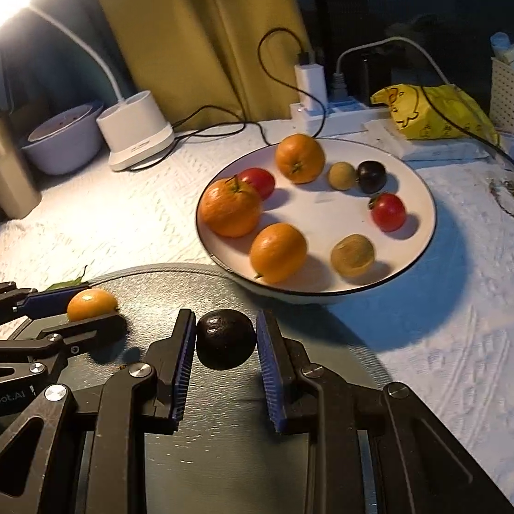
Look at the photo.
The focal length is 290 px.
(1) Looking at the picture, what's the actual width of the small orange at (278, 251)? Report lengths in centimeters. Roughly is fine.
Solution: 4 cm
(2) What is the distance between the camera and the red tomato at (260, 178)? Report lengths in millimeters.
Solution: 227 mm
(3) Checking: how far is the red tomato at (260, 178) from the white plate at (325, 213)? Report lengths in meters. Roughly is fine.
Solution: 0.06 m
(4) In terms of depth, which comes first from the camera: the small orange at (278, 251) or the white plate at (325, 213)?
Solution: the small orange
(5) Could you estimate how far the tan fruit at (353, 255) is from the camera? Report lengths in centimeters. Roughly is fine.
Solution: 15 cm
